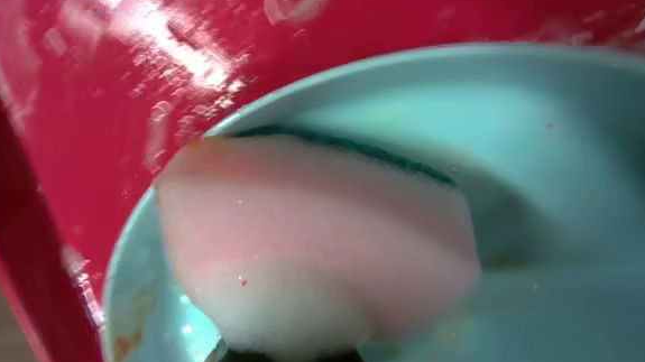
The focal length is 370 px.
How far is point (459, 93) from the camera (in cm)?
7.6
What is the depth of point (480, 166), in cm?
8.3
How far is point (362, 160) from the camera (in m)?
0.08
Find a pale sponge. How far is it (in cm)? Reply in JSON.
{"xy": [315, 243], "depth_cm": 7.1}
